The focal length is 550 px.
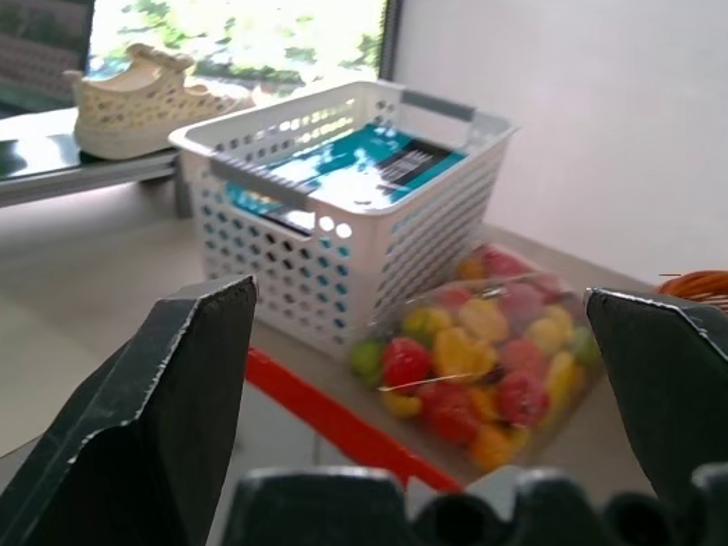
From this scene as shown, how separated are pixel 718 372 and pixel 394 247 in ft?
1.002

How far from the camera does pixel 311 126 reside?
21.22 inches

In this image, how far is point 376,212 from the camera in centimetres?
33.3

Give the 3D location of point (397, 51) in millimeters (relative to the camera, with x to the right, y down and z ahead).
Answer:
(52, -342, 843)

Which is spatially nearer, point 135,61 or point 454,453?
point 454,453

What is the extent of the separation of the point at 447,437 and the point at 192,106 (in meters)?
0.429

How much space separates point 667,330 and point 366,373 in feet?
1.057

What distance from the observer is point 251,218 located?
15.66 inches

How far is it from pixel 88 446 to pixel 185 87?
1.882 feet

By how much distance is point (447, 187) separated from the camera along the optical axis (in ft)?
1.350

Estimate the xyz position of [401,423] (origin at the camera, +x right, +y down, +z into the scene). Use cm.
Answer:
(2.5, 9.9, 36.1)

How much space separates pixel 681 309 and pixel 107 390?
0.242 feet

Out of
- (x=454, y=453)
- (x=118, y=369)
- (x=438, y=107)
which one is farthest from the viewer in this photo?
(x=438, y=107)

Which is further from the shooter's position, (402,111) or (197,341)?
(402,111)

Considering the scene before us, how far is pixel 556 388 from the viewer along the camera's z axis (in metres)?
0.361

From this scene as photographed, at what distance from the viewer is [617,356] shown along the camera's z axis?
0.092m

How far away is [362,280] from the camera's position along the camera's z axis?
35.9 centimetres

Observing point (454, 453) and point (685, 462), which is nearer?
point (685, 462)

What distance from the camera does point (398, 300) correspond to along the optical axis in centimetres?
42.1

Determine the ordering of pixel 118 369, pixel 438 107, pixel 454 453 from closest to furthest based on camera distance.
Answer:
pixel 118 369
pixel 454 453
pixel 438 107

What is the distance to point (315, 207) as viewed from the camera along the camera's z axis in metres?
0.349

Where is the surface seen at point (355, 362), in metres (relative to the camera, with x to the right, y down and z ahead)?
(-0.005, 0.064, 0.394)
